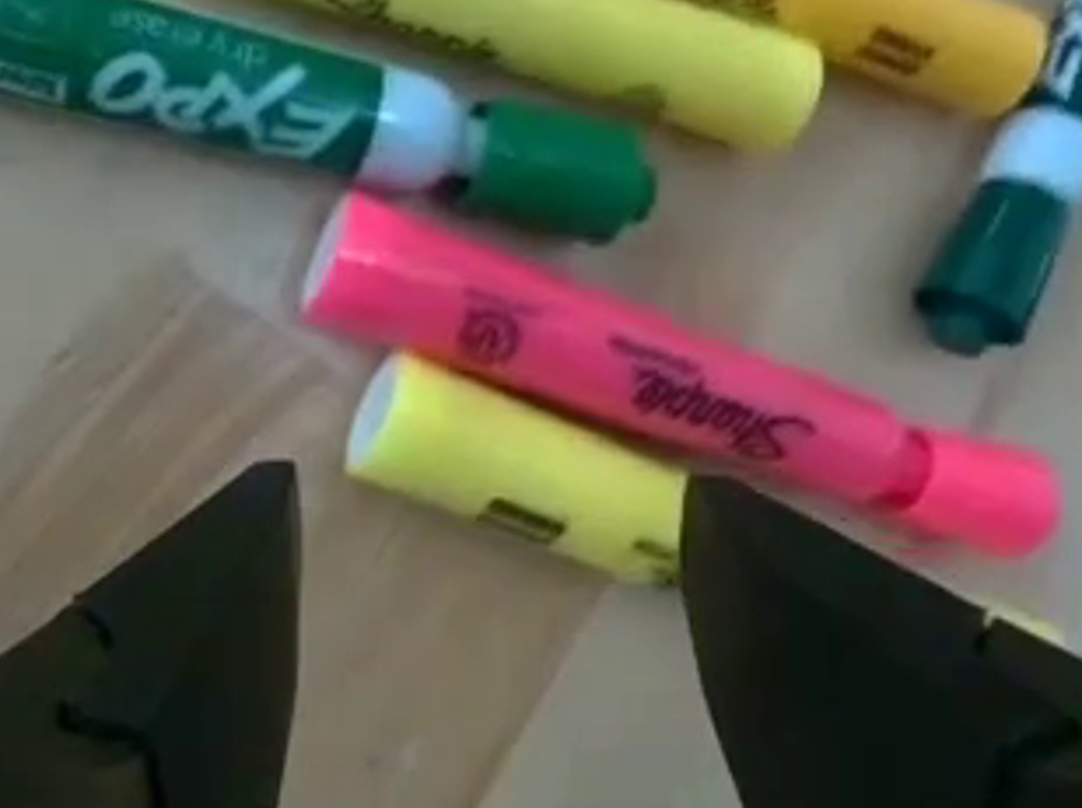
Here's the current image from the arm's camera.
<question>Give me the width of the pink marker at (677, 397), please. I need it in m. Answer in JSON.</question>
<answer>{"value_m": 0.017}</answer>
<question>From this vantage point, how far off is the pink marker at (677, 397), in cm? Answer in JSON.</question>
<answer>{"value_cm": 16.2}</answer>
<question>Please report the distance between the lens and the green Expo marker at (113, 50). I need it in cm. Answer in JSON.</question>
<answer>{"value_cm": 14.3}</answer>
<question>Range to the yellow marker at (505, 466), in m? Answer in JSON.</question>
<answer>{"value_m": 0.155}</answer>
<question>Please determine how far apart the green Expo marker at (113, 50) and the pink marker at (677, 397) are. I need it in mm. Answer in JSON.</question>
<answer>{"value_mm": 90}</answer>
